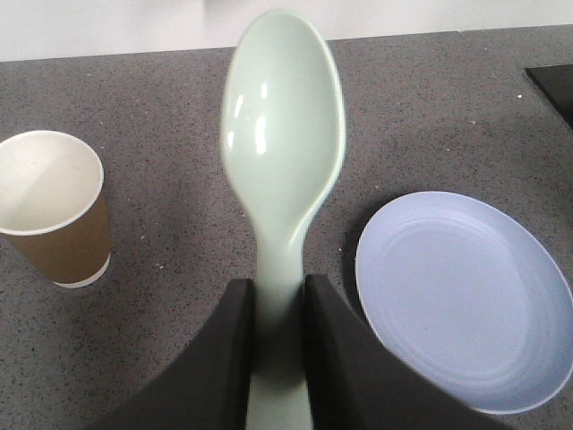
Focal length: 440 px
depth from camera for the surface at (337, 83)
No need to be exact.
roughly 5 inches
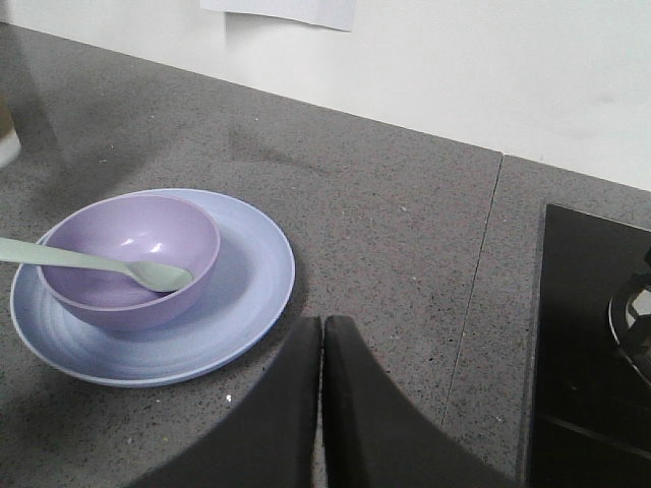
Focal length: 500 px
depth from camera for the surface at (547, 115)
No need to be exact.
roughly 25 inches
